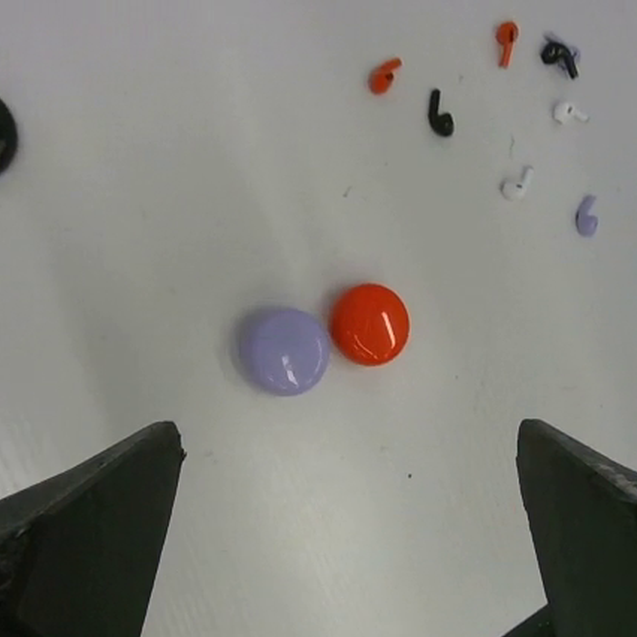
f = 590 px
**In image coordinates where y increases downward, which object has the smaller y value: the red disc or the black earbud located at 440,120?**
the black earbud

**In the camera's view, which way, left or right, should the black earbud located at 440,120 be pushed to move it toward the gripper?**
left

